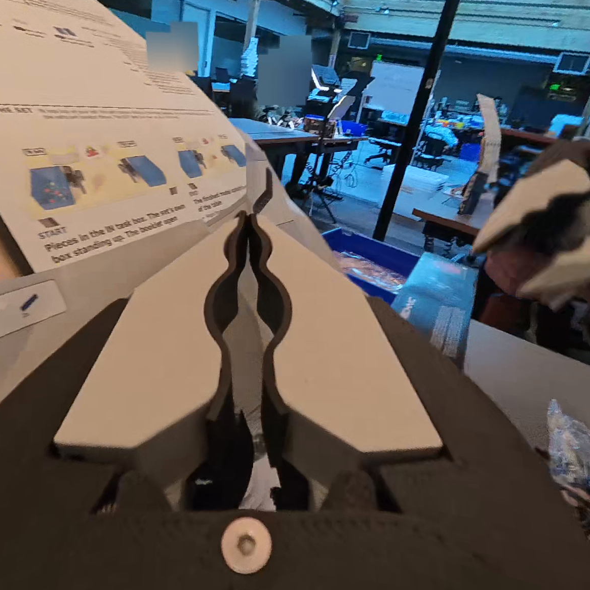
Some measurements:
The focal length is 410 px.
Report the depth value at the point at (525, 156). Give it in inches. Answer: 97.5 in
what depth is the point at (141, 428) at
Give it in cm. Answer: 6.6 cm
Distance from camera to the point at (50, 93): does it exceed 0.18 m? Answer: Yes
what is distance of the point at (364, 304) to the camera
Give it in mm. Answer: 96 mm
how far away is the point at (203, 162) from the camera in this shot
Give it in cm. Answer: 33.4 cm
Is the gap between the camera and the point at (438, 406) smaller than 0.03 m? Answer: No
